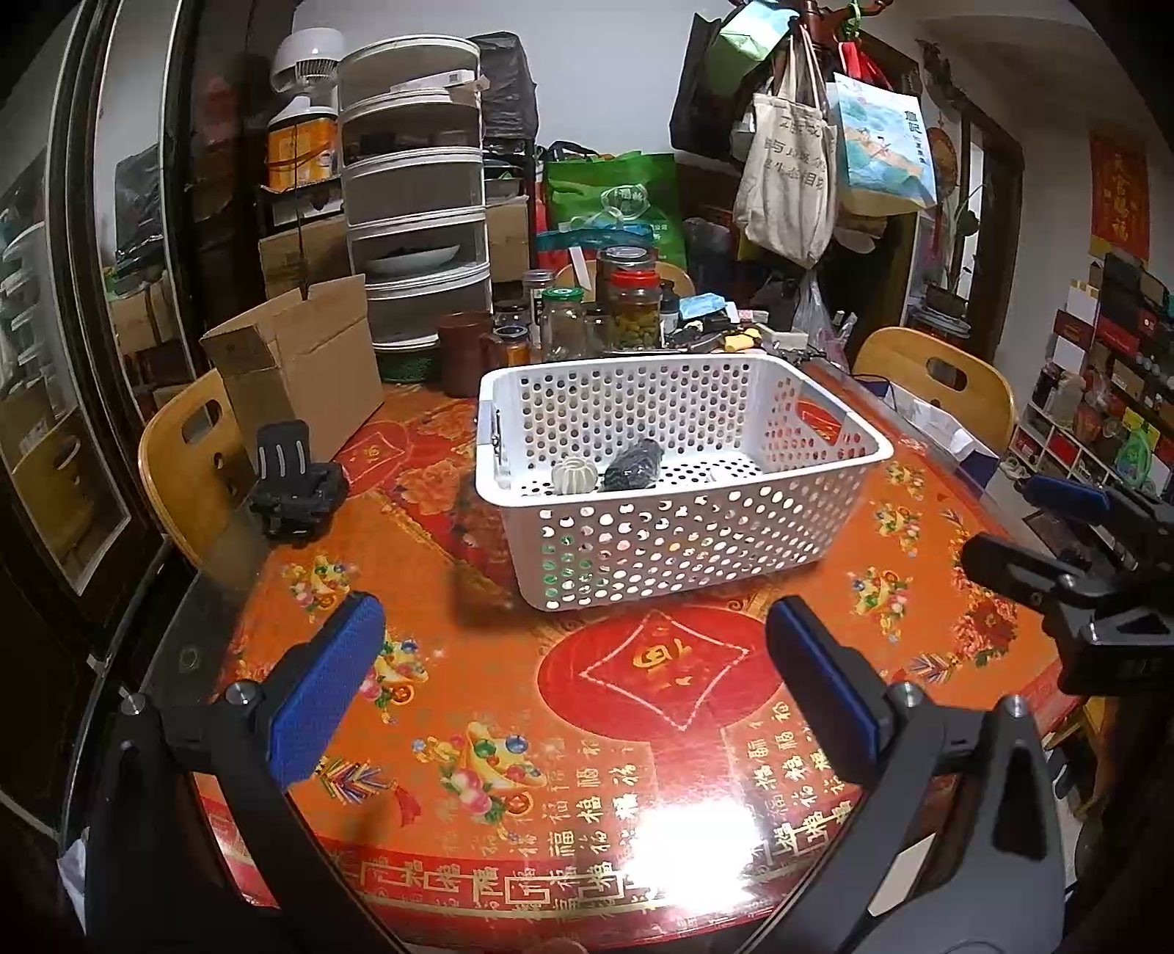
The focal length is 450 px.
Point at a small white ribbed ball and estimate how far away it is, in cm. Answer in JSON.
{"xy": [574, 475], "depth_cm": 41.9}
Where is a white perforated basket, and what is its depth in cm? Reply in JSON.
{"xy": [683, 544], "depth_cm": 28.3}
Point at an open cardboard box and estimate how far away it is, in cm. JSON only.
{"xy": [301, 368], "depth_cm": 43.1}
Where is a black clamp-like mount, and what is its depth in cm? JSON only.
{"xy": [294, 485], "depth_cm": 38.3}
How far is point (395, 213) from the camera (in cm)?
55.6
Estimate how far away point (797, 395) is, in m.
0.399
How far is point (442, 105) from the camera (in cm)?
48.8
